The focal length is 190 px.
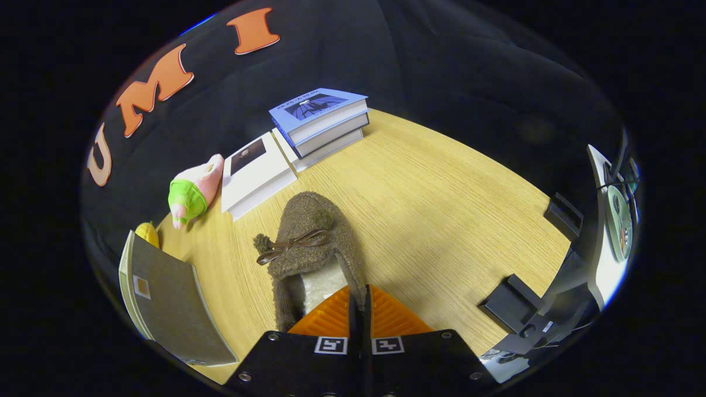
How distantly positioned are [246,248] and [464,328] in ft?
1.088

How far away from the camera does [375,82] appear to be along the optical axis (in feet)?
2.171

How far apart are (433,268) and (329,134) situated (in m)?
0.299

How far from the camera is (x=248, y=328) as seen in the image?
17.7 centimetres

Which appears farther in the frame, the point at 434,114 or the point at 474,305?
the point at 434,114

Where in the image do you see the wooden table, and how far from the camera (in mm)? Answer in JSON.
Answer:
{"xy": [450, 205], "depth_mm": 233}

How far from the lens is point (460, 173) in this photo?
266 millimetres

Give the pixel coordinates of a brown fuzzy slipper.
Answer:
(312, 235)

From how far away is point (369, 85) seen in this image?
2.185 ft

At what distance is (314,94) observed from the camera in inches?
17.11

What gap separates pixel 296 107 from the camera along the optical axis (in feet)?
1.279

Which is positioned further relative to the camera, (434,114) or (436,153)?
(434,114)

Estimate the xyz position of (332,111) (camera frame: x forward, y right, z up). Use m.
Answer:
(0.304, -0.037, 0.174)

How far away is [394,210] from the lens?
253mm

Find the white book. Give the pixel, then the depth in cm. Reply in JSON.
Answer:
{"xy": [254, 173], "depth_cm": 35.7}

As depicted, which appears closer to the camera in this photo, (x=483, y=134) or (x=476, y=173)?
(x=476, y=173)

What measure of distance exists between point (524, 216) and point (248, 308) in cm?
41.6

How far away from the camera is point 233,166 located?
421 mm

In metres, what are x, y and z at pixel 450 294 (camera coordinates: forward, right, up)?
(0.158, 0.102, -0.114)

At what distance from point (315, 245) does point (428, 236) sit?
13.6 cm
